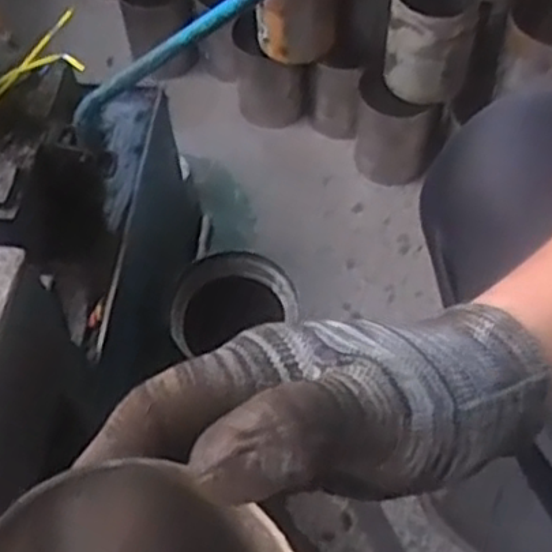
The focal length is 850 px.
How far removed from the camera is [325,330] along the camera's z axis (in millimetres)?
294

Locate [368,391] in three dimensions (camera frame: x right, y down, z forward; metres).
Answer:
(0.028, 0.035, 0.264)

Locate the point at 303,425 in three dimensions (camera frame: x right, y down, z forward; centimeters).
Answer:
(0.8, 4.2, 24.7)

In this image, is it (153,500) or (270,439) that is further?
(153,500)

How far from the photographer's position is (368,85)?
1031 mm

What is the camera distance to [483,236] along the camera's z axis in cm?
46.9

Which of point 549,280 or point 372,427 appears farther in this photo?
point 549,280

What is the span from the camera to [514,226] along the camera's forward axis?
455 mm

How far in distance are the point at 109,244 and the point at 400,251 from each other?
1.211 ft

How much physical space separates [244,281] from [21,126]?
27.0 cm

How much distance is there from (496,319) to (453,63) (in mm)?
587

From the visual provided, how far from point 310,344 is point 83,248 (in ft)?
1.432

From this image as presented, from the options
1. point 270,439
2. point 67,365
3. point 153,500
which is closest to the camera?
point 270,439

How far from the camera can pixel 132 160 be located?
750 mm

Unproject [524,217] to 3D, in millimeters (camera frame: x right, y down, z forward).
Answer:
(132, -32, 450)

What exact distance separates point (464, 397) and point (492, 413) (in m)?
0.015

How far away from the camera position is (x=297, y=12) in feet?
2.904

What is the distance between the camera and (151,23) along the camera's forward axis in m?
1.070

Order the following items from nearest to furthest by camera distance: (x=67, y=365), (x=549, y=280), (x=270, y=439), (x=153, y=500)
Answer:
(x=270, y=439)
(x=153, y=500)
(x=549, y=280)
(x=67, y=365)

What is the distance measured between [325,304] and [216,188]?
0.191 m

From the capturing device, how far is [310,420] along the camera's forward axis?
0.818 ft

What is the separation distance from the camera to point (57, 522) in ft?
0.871
